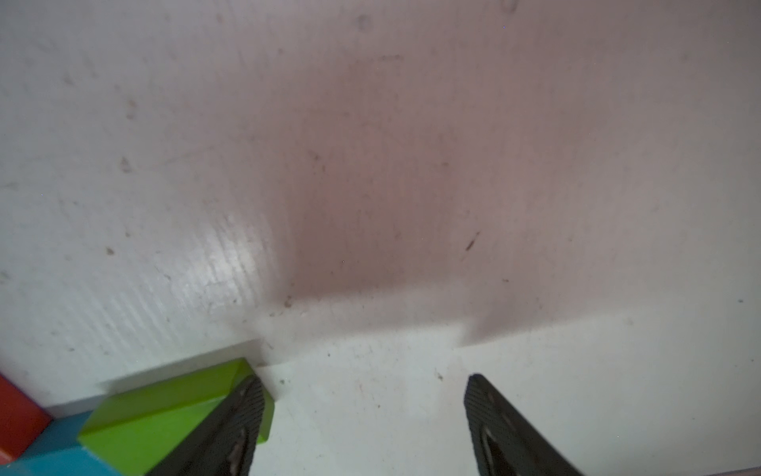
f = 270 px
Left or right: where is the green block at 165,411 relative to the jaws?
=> left
